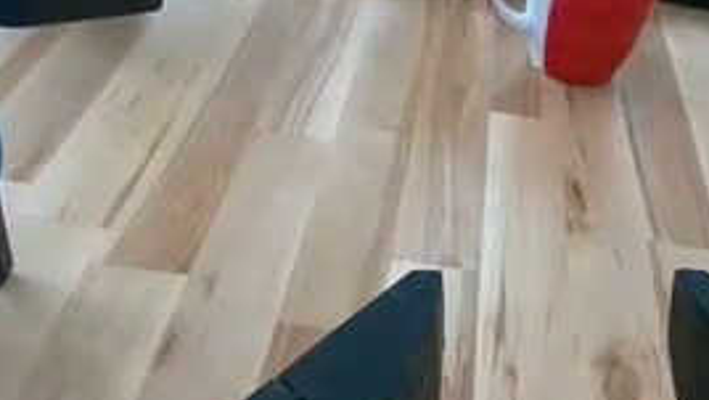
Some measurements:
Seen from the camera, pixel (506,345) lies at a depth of 15.0 in.
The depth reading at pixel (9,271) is 15.6 in.
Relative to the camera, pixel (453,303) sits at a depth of 15.8 in.
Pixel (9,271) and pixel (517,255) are 9.1 in apart.
